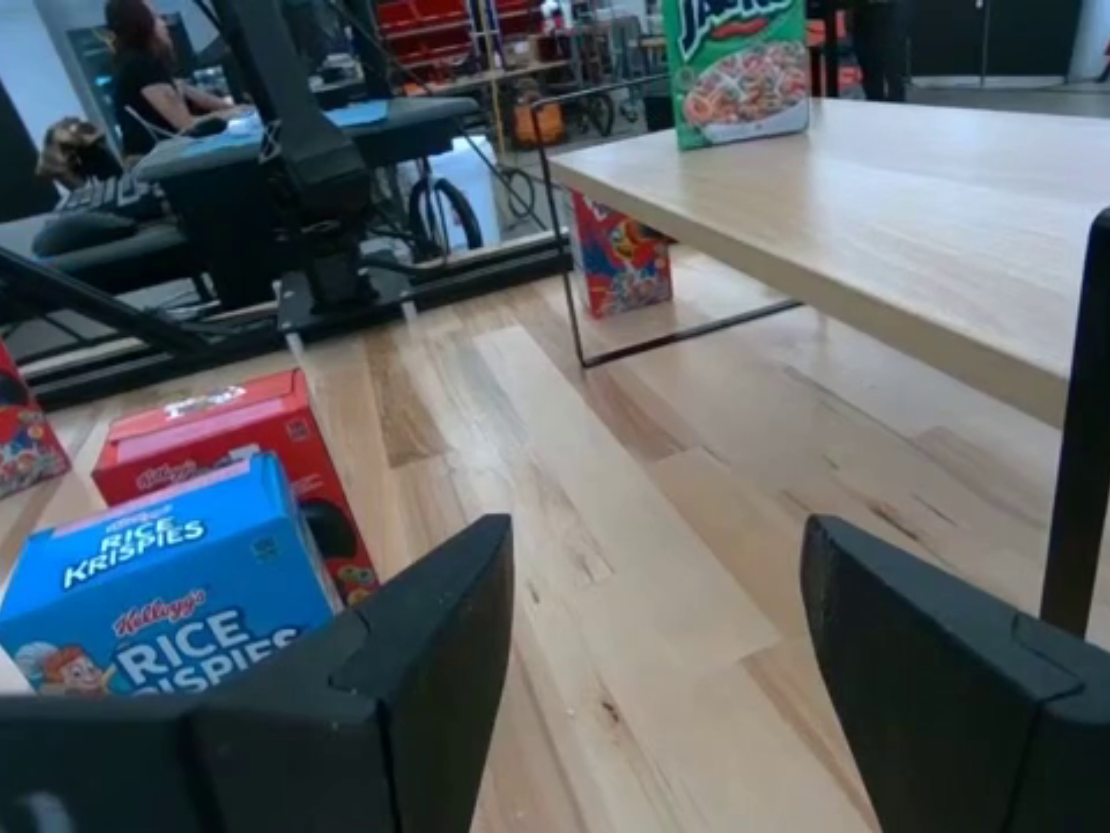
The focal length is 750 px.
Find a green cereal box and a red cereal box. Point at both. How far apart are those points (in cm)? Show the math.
Green cereal box: at (734, 38), depth ≈ 42.3 cm
Red cereal box: at (620, 257), depth ≈ 62.1 cm
Difference in the image plane ≈ 10.0 cm
Depth difference = 62.1 - 42.3 = 19.8 cm
Straight-line distance = sqrt(difference in the image plane^2 + depth difference^2) = sqrt(10.0^2 + 19.8^2) = 22.2 cm
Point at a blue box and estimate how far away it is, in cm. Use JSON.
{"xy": [163, 591], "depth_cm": 20.4}
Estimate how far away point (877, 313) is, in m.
0.199
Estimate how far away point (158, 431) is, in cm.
27.3
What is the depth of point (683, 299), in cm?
62.6
